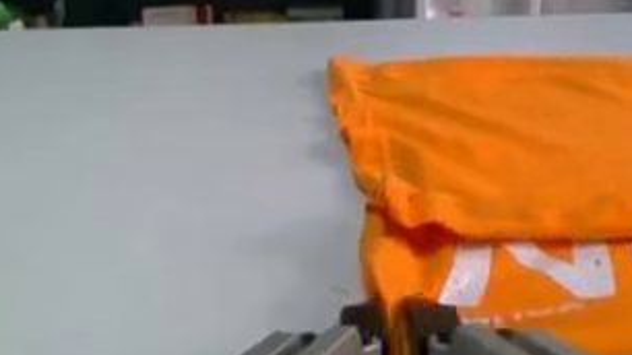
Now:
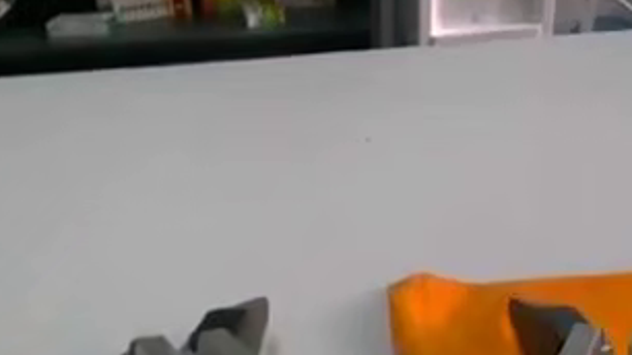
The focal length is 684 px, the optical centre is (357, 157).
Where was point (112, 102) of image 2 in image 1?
[165, 42]
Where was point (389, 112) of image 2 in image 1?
[357, 50]
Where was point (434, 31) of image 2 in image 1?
hidden
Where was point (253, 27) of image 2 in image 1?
hidden
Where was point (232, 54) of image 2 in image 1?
hidden
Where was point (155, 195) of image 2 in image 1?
[196, 81]
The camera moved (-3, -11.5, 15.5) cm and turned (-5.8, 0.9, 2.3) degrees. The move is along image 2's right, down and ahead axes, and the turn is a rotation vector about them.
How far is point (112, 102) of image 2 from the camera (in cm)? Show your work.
In image 1: (165, 42)
Lens distortion: small
With the camera's turn undone = (165, 42) rotated by (5.8, -0.9, -2.3) degrees = (143, -23)
Parallax in y = -23 - 102 = -125 px
Pixels from centre = -23 - 157 = -180 px
Depth = (focal length × move down - pixels from centre × move ahead) / parallax = (684 × (-11.5) - (-180) × 15.5) / (-125) = (-7866 - (-2790)) / (-125) = -5076 / (-125) = 40.6 cm
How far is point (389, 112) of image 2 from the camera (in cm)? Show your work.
In image 1: (357, 50)
Lens distortion: small
With the camera's turn undone = (357, 50) rotated by (5.8, -0.9, -2.3) degrees = (340, -22)
Parallax in y = -22 - 112 = -134 px
Pixels from centre = -22 - 157 = -179 px
Depth = (focal length × move down - pixels from centre × move ahead) / parallax = (684 × (-11.5) - (-179) × 15.5) / (-134) = (-7866 - (-2774.5)) / (-134) = -5091.5 / (-134) = 38.0 cm
